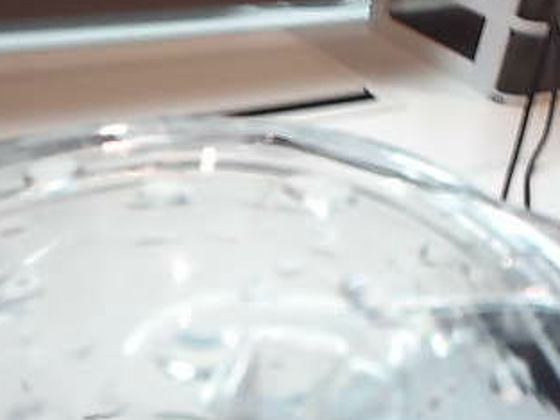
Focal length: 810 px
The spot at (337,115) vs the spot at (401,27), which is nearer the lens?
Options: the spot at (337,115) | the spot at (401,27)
the spot at (337,115)
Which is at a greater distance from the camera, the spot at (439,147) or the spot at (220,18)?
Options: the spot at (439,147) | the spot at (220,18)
the spot at (220,18)
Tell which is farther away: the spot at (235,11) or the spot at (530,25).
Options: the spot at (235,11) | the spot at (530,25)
the spot at (235,11)
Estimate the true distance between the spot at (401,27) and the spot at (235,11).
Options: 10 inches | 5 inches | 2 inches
5 inches
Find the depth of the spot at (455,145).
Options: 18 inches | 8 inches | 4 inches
18 inches
